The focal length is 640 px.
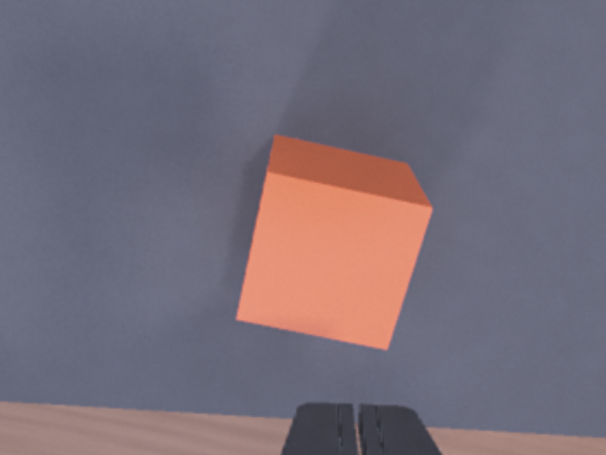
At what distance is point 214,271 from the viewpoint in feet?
0.555

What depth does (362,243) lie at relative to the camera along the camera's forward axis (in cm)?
13.0

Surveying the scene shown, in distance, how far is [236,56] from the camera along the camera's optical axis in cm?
15.0

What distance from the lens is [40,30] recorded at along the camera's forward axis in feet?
0.484

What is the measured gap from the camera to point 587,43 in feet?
0.488

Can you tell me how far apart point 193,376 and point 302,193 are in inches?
3.15

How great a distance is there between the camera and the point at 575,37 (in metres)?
0.148

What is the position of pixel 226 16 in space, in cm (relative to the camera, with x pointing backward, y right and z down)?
(-14.7, -1.8, -4.8)

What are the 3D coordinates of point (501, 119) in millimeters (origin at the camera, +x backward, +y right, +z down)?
(-155, 48, -26)

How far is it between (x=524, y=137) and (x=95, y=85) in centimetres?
10.4

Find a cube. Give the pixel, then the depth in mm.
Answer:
(333, 243), 130 mm

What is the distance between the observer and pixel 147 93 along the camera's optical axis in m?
0.153

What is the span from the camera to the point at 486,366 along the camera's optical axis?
18.0cm
